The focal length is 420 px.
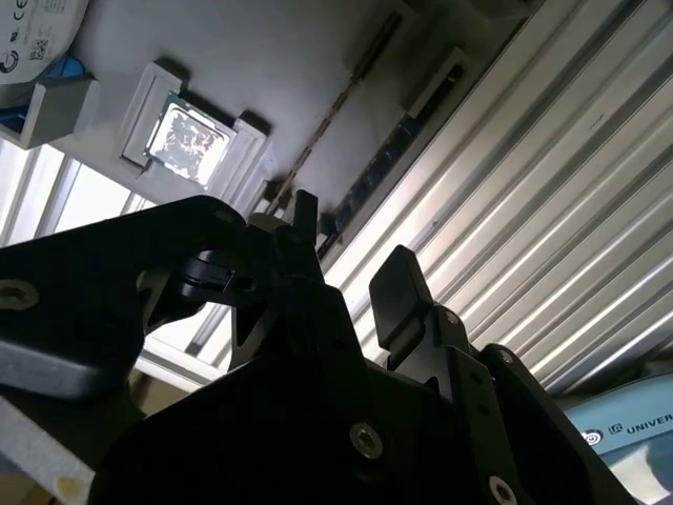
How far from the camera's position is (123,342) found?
6.6 cm

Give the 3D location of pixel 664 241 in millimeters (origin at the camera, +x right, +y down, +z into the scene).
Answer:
(208, -7, 261)

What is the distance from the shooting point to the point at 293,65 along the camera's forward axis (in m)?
0.20

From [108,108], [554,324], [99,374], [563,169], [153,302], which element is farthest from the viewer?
[554,324]

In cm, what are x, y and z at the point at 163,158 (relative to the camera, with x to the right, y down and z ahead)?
(-8.9, -4.8, 21.4)

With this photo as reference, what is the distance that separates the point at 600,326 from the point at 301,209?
0.873 ft

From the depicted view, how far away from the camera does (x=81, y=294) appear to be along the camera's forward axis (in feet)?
0.23

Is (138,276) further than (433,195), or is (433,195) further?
(433,195)

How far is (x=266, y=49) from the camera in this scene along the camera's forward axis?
0.20 metres

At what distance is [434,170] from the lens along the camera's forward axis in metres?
0.24

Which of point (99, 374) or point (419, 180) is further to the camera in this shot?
point (419, 180)

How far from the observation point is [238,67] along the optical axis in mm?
203

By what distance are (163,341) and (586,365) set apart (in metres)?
0.31

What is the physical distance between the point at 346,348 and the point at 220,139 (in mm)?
162

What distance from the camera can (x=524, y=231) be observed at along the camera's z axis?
0.26 meters

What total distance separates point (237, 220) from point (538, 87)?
7.42 inches

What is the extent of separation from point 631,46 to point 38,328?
268mm

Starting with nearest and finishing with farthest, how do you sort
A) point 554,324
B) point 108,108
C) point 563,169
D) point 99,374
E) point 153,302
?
point 99,374 → point 153,302 → point 108,108 → point 563,169 → point 554,324

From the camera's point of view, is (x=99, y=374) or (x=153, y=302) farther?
(x=153, y=302)

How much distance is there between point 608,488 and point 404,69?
0.608 feet

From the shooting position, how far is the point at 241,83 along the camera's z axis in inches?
8.15

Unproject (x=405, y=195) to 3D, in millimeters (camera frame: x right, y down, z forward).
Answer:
(41, -33, 245)

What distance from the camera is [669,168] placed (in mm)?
238
